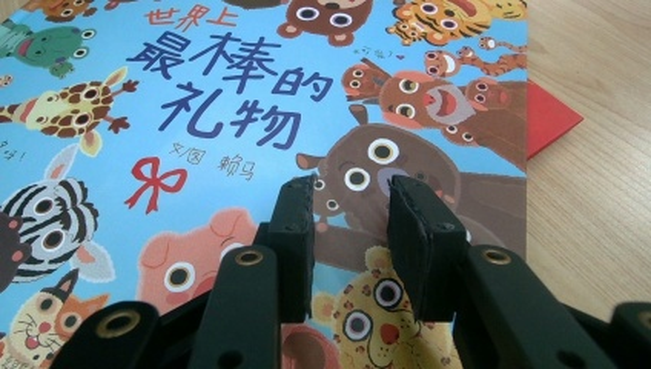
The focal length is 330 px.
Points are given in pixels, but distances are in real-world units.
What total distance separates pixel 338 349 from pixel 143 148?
10.5 cm

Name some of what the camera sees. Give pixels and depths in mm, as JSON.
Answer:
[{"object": "animal book", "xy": [232, 116], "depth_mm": 140}]

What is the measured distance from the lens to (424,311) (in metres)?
0.072

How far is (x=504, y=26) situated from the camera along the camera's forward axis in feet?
0.533

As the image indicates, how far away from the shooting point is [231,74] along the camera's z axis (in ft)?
0.498

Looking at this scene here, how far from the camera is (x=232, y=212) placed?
4.62 inches

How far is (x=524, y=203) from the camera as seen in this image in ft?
0.380

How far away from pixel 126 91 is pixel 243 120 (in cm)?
5.8

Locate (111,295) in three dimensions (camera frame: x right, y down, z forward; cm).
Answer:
(-6.7, 3.5, 10.5)

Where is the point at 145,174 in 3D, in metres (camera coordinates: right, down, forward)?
(-0.068, -0.004, 0.127)

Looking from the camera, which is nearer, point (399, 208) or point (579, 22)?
point (399, 208)

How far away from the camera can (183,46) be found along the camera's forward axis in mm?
163

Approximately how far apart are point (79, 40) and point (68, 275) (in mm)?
126

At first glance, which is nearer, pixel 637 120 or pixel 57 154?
pixel 57 154

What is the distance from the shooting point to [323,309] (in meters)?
0.101

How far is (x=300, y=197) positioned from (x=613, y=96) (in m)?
0.177

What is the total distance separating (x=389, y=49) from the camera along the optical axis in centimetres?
15.7
